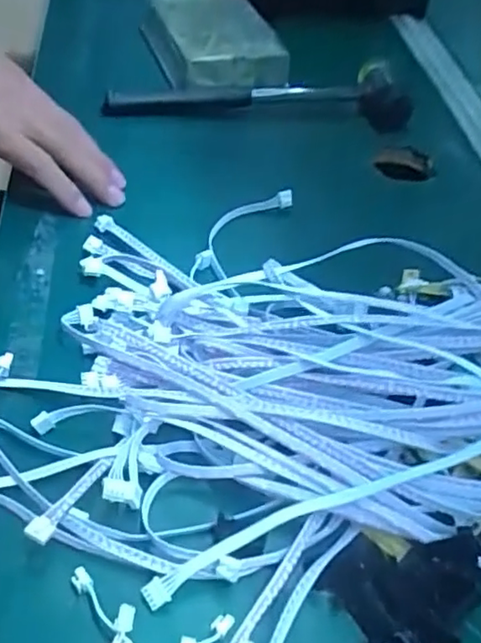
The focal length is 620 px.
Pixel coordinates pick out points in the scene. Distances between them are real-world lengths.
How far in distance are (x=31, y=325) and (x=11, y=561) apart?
0.518ft

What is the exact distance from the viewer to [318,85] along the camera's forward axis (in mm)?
612

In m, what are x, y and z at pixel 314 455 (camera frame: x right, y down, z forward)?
(0.035, 0.066, 0.299)

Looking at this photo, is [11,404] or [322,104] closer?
[11,404]

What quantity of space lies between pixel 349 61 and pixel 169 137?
0.597 ft

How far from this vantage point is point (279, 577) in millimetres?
273

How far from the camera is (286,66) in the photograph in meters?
0.64

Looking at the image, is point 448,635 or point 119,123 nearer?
point 448,635

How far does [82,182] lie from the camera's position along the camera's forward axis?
463 millimetres

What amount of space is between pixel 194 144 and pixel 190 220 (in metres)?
0.09

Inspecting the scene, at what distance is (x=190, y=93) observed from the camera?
59.3cm

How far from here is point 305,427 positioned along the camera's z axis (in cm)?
30.9

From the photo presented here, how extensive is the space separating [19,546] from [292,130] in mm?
464

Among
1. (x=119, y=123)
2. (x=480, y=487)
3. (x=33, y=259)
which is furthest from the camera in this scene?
(x=119, y=123)

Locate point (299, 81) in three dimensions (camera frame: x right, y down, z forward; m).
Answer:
(0.049, -0.212, 0.606)

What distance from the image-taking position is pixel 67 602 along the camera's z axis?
0.26 meters

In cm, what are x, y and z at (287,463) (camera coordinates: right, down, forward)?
(2.2, 7.0, 29.9)

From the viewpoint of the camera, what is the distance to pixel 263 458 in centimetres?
29.9

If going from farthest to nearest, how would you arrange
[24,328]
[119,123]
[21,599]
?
[119,123], [24,328], [21,599]

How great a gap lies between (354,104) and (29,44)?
80.2 centimetres

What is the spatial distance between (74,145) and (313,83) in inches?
9.94

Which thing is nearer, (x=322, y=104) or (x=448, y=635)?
(x=448, y=635)

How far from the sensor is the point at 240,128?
60.1cm
